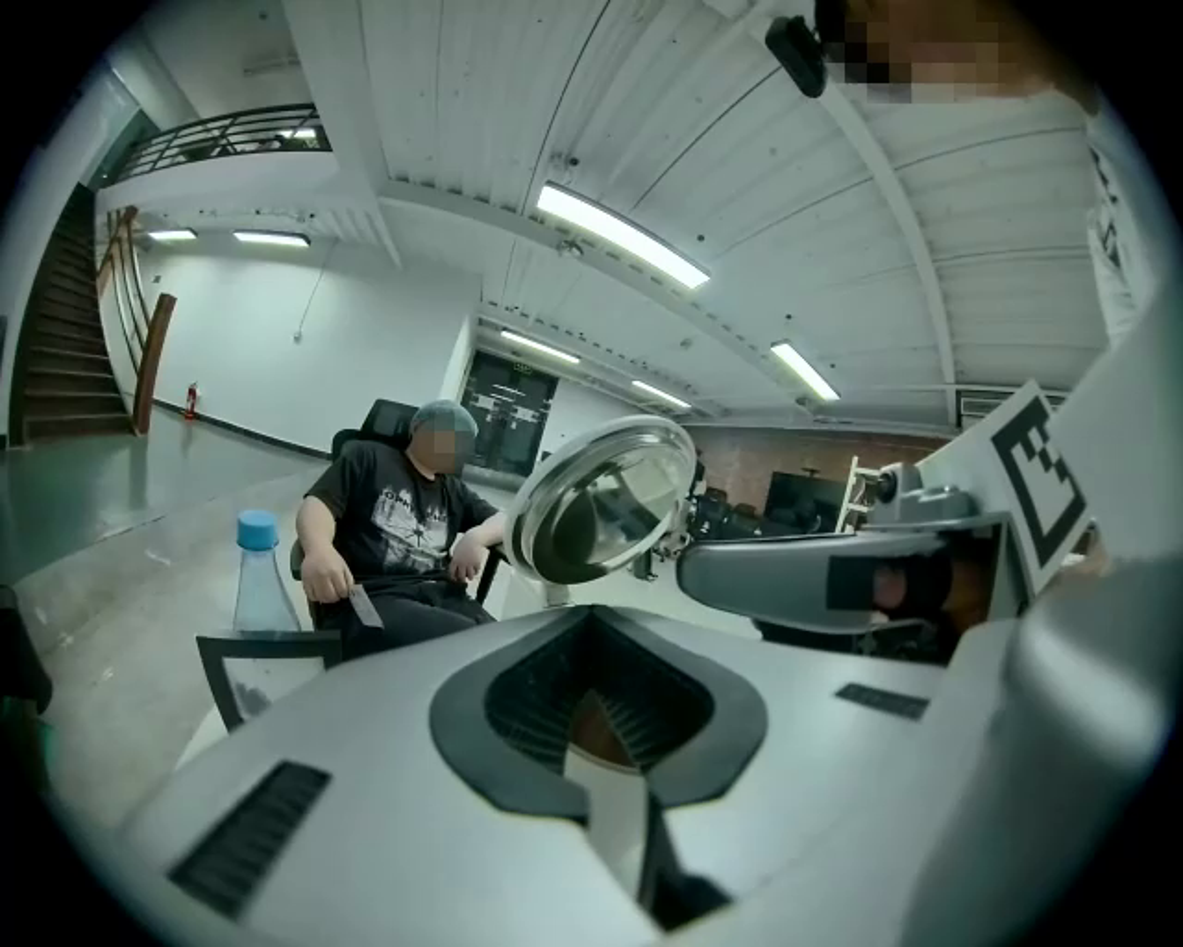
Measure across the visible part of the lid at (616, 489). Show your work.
Physical span ≈ 12.2 cm
Endpoints: (516, 564), (690, 436)
Span in pixels = √((690 − 516)² + (564 − 436)²) = 216 px
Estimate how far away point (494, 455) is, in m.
4.76
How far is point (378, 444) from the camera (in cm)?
76.7
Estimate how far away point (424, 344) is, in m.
2.72
